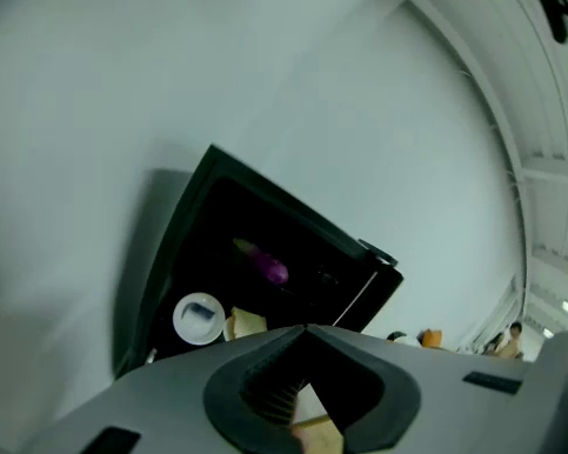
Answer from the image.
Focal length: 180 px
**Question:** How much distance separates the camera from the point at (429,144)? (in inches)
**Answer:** 34.0 inches

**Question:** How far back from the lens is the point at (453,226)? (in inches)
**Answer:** 40.8 inches

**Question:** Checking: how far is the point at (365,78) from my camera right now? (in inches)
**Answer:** 29.2 inches

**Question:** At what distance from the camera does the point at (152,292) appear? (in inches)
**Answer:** 11.5 inches

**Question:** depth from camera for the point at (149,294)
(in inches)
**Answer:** 11.5 inches

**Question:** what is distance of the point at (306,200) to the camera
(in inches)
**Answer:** 35.0 inches

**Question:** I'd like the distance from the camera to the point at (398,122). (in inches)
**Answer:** 32.2 inches

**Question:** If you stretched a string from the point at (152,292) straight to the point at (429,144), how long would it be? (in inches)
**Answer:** 57.3 inches

